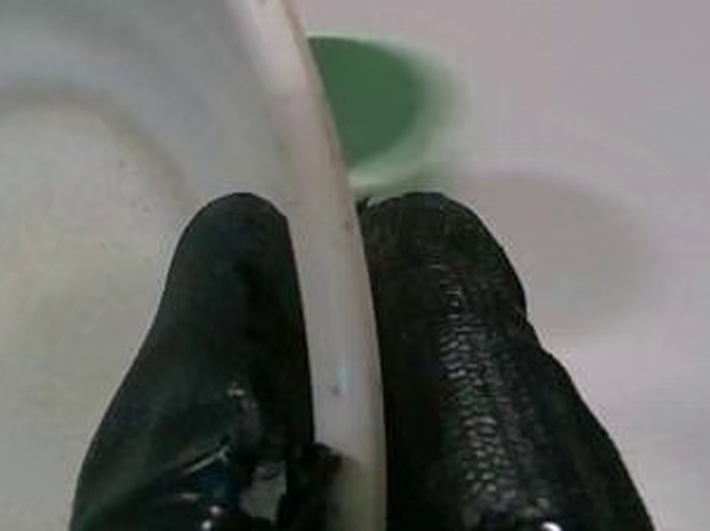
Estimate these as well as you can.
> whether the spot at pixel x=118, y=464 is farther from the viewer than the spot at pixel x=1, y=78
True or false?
False.
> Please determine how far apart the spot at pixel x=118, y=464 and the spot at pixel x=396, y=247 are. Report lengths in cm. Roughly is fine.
Roughly 3 cm.
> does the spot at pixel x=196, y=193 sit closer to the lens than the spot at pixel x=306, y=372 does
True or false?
False.
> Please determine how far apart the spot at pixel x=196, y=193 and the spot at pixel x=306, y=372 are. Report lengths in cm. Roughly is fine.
Roughly 5 cm.
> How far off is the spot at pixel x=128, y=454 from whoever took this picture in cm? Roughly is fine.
Roughly 6 cm.
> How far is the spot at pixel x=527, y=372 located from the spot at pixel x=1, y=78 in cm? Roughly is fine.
Roughly 9 cm.
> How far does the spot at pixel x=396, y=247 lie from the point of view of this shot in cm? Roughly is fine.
Roughly 8 cm.
